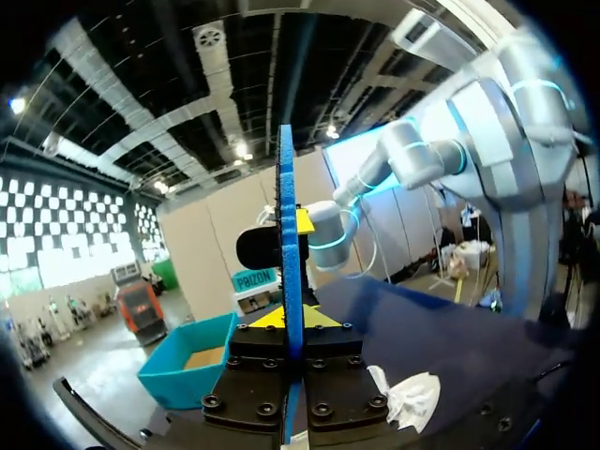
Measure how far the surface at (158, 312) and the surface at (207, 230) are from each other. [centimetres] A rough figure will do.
My estimate is 206 cm.
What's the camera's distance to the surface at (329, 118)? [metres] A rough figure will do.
6.41 m from the camera.
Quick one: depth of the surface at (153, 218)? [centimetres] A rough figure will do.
I'd say 697 cm.
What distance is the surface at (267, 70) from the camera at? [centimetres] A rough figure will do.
Roughly 375 cm from the viewpoint.
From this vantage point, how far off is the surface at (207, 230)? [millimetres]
2387 mm.
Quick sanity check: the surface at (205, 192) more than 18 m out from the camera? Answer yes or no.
no
